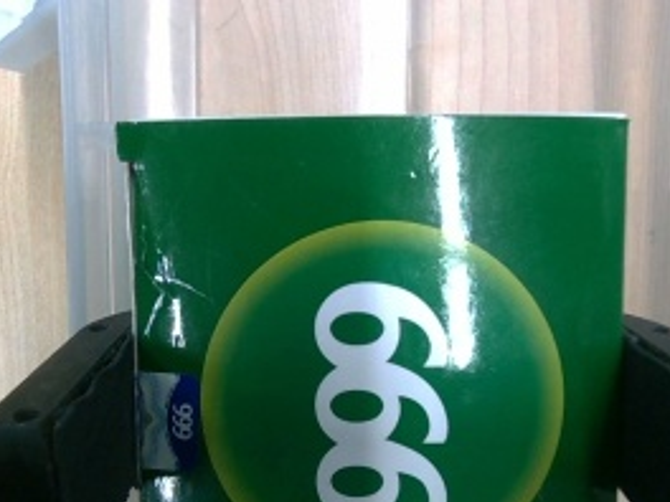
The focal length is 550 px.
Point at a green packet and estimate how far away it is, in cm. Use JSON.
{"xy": [376, 254], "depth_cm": 7.7}
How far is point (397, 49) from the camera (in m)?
0.193
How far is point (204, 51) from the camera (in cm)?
19.0
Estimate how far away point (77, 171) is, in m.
0.190
